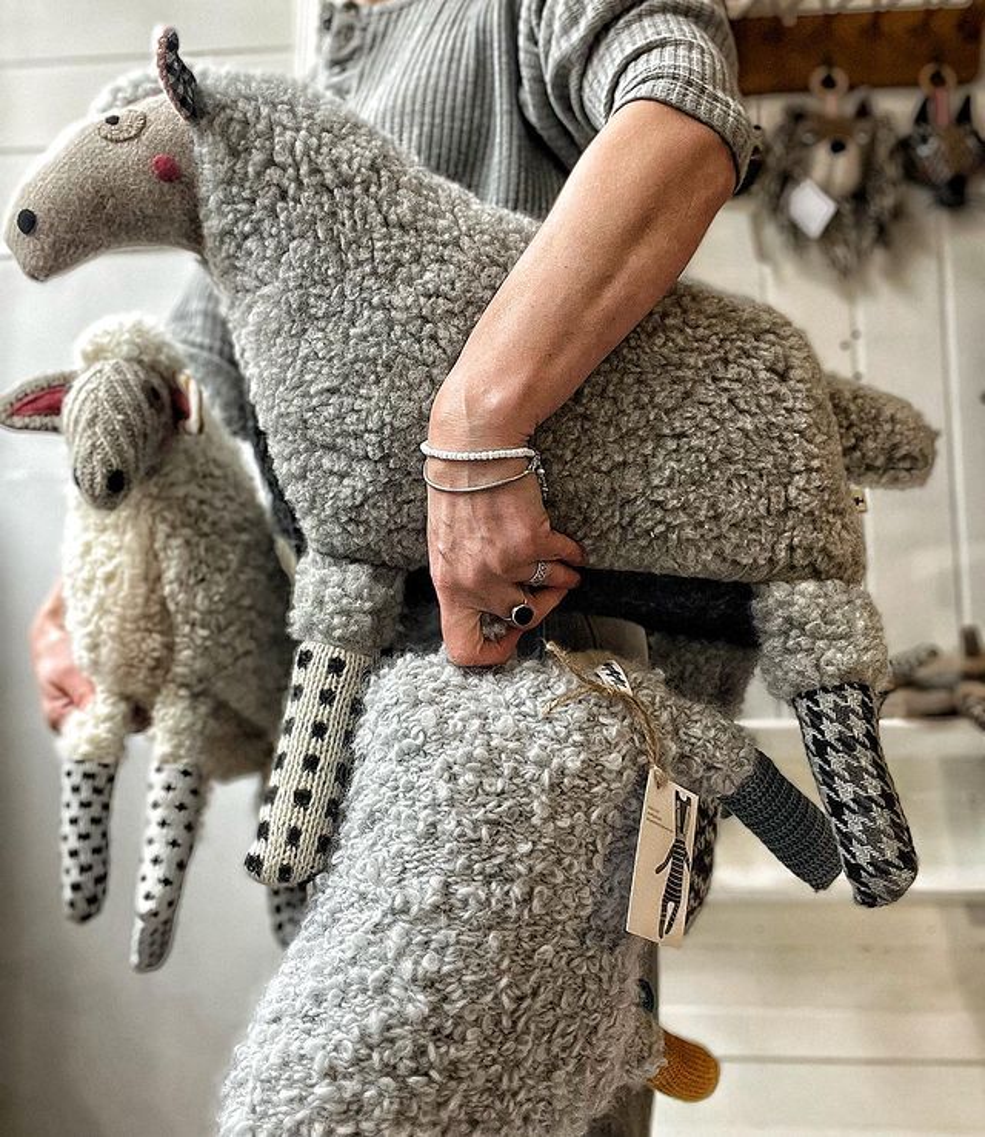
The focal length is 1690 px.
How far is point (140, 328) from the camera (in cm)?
114.2
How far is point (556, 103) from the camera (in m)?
1.017
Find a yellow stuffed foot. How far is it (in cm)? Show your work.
Position in the image: (685, 1071)
Edge pixels: (664, 1031), (707, 1096)
Span in pixels = sqrt((707 - 664)^2 + (1096 - 1031)^2) = 78 px
Real span: about 4.7 cm
Depth = focal length * real span / span in pixels = 1690 * 4.7 / 78 = 101.8 cm
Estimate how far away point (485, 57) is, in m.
1.046
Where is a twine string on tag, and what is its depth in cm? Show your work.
Position in the image: (613, 697)
Edge pixels: (547, 646), (668, 776)
Span in pixels = sqrt((668 - 547)^2 + (776 - 646)^2) = 178 px
Real span: about 9.5 cm
Depth = focal length * real span / span in pixels = 1690 * 9.5 / 178 = 90.2 cm
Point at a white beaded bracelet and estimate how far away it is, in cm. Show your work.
Position in the image: (476, 454)
Edge pixels: (420, 451), (537, 456)
Span in pixels = sqrt((537 - 420)^2 + (456 - 451)^2) = 117 px
Real span: about 6.2 cm
Depth = focal length * real span / span in pixels = 1690 * 6.2 / 117 = 89.6 cm
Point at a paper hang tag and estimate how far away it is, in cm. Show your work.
Position in the image: (662, 863)
Edge pixels: (656, 942), (670, 782)
Span in pixels = sqrt((670 - 656)^2 + (942 - 782)^2) = 161 px
Real span: about 8.5 cm
Depth = focal length * real span / span in pixels = 1690 * 8.5 / 161 = 89.2 cm
